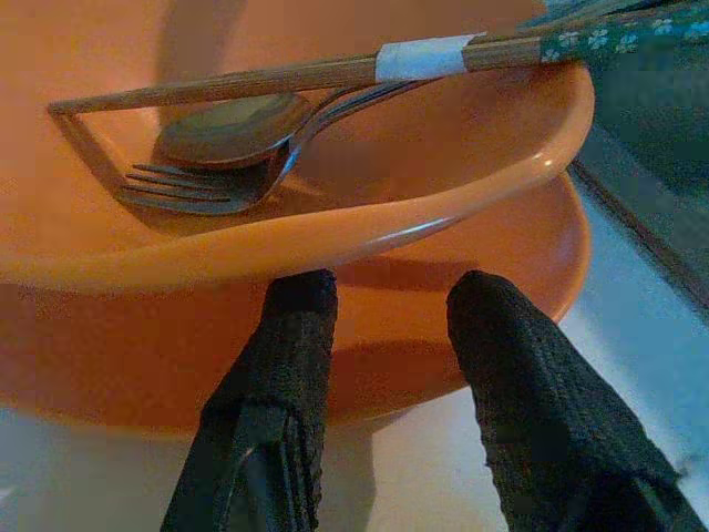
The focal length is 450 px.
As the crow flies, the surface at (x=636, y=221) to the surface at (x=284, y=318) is 14.9 centimeters.
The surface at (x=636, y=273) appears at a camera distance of 14.9 centimeters.
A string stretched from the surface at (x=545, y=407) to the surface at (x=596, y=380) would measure 0.9 centimeters.
